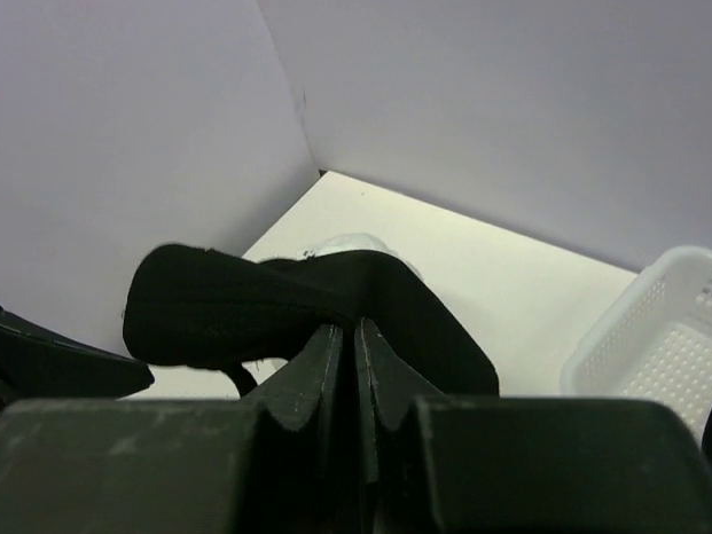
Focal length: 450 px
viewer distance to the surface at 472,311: 26.0 inches
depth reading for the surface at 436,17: 21.6 inches
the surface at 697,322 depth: 22.1 inches
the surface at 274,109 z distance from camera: 32.5 inches
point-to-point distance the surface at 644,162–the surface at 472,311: 11.2 inches
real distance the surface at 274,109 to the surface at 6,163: 17.0 inches
